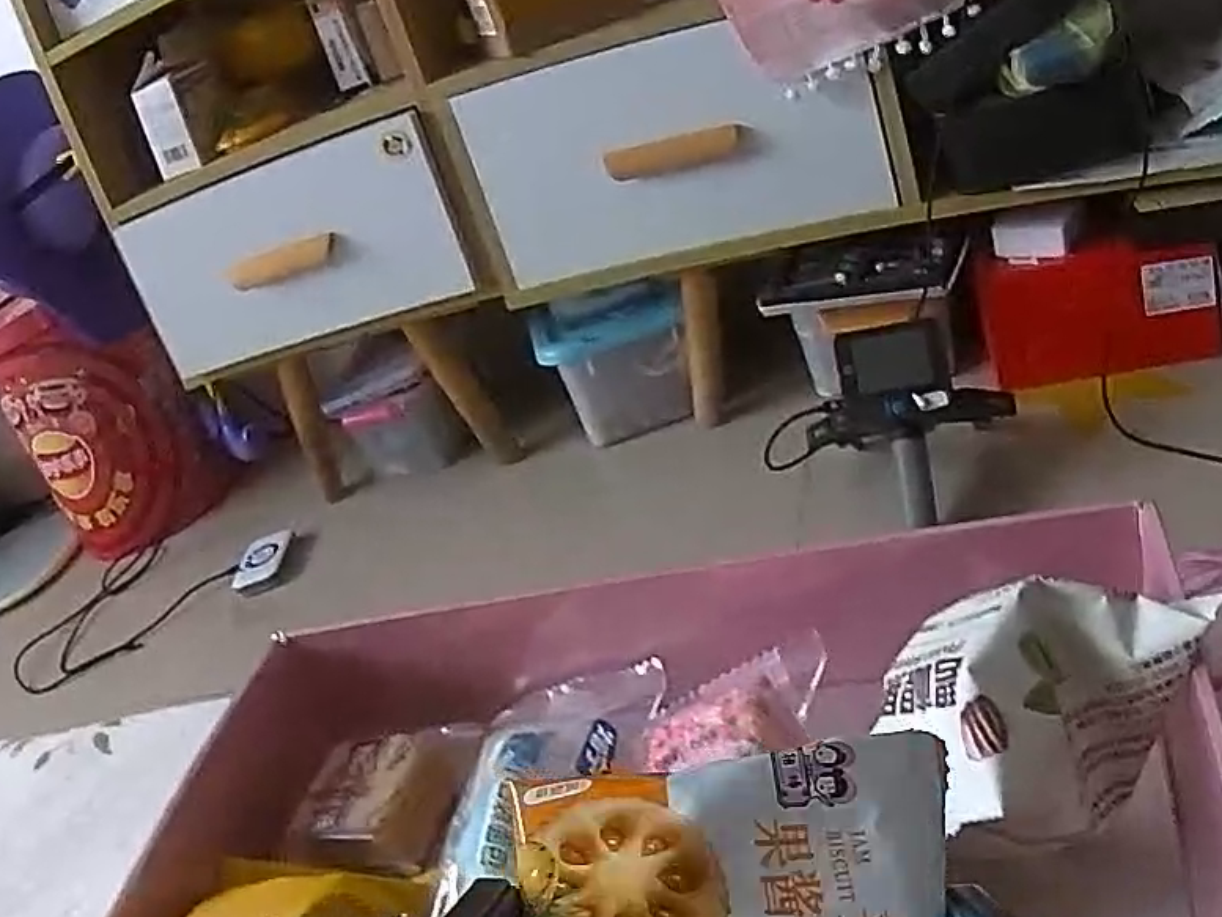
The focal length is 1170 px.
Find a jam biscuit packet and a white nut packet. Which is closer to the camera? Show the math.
Jam biscuit packet: at (700, 905), depth ≈ 13.1 cm
White nut packet: at (1049, 684), depth ≈ 21.9 cm
Compare the depths: 13.1 < 21.9
Answer: jam biscuit packet
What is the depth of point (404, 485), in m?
1.236
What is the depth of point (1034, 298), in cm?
99.2
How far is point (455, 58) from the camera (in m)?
0.961
